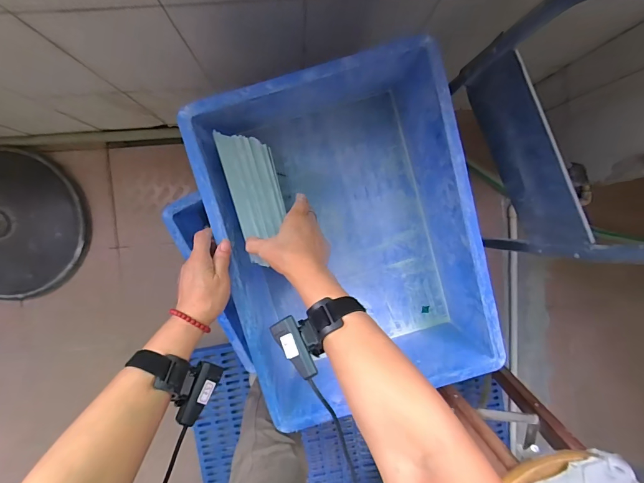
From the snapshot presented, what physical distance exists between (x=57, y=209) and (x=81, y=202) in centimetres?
7.4

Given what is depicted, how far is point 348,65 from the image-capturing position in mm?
452

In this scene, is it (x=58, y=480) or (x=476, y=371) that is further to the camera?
(x=476, y=371)

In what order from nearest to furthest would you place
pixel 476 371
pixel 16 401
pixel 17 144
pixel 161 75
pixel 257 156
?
pixel 257 156 → pixel 476 371 → pixel 161 75 → pixel 17 144 → pixel 16 401

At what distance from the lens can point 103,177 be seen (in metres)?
1.076

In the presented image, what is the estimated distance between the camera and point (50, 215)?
107.0 cm

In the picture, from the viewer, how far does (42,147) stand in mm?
1030

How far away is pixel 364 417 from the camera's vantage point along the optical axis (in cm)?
31.9

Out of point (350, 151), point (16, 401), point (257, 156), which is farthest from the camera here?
point (16, 401)

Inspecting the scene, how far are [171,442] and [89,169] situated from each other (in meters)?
0.973

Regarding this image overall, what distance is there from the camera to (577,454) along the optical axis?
52.8 cm

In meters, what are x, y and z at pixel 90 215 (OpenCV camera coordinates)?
(-0.711, -0.081, 1.081)

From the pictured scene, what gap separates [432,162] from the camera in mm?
541

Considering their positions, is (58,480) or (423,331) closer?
(58,480)

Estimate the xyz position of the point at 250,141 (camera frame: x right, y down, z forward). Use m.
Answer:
(-0.094, -0.131, 0.461)

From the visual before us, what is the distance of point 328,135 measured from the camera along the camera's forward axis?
0.612 metres

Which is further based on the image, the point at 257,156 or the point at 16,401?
the point at 16,401

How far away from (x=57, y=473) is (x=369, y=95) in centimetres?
60.7

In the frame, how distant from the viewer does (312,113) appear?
60.0 centimetres

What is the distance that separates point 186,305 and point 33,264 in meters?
0.969

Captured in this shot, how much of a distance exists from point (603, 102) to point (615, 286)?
3.067ft

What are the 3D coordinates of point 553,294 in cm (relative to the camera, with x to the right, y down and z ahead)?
(107.2, 24.4, 162.8)

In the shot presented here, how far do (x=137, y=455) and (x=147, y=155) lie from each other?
3.115ft
